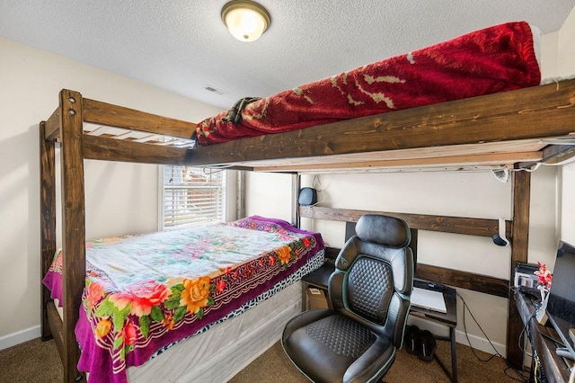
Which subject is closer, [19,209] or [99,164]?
[19,209]

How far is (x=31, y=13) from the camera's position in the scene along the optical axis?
1661 mm

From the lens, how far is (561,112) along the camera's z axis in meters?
0.61

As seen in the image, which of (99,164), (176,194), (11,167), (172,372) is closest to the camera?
(172,372)

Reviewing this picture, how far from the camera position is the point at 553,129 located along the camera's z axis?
62cm

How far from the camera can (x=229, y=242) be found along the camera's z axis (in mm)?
2514

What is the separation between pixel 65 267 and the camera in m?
1.31

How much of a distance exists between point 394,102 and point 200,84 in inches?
101

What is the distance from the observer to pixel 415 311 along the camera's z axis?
5.98ft

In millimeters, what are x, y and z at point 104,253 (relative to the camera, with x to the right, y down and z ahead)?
(-1563, 534, 1982)

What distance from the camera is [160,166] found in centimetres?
302

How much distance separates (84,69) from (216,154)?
6.67ft

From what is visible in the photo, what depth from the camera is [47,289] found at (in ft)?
7.18

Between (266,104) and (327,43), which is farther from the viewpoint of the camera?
(327,43)

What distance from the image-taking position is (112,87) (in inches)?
101

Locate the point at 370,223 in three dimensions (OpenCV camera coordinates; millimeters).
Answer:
(618, 237, 1725)

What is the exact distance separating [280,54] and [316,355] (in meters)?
2.31

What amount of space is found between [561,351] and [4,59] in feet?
13.6

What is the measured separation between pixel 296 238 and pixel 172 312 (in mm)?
1474

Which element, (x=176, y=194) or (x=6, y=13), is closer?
(x=6, y=13)

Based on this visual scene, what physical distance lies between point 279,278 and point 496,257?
1917 millimetres

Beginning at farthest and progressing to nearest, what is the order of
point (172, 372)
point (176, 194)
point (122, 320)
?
point (176, 194) → point (172, 372) → point (122, 320)

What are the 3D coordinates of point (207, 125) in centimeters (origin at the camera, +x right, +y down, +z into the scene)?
(-56, -46, 161)
